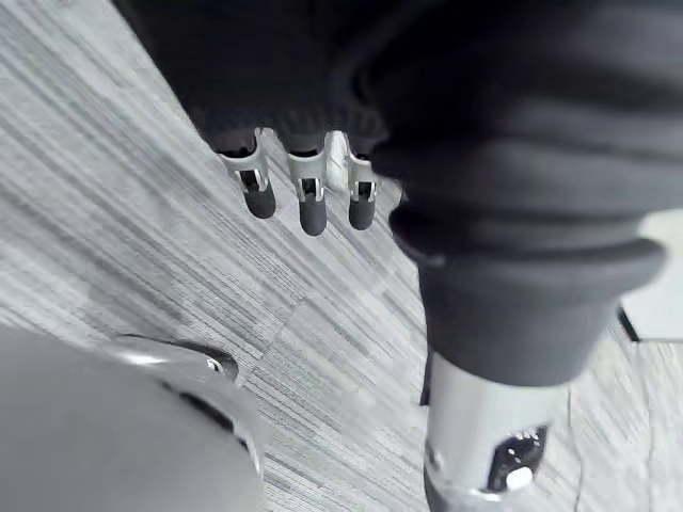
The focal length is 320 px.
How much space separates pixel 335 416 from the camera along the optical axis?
67.4 centimetres

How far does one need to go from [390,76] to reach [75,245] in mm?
554

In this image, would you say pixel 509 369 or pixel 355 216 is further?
pixel 355 216

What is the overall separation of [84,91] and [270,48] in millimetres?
581

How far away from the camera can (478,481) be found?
0.093 m

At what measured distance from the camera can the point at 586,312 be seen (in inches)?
2.62

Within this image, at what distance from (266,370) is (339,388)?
0.571 feet

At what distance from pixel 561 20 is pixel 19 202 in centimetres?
60.0

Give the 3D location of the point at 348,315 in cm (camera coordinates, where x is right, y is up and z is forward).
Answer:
(-0.3, -10.4, 70.8)

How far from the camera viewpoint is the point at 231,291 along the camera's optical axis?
1.860ft

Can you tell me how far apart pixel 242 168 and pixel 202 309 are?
46.9 centimetres

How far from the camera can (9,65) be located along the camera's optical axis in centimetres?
41.6

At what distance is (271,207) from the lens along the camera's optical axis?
17.1 cm

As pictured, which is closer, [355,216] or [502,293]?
[502,293]

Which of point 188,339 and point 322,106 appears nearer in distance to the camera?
point 322,106

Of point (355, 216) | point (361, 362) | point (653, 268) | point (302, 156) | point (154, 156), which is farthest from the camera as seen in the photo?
point (361, 362)

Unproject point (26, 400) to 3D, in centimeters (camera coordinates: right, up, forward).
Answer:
(-15.6, -6.4, 15.4)

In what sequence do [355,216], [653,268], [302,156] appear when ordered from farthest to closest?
[355,216] → [302,156] → [653,268]

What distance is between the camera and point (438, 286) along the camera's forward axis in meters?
0.075

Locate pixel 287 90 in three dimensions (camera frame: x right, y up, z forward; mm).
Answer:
(-15, 42, 76)

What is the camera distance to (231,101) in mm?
82

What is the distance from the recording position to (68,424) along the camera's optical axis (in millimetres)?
158

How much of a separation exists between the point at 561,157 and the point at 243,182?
5.04 inches
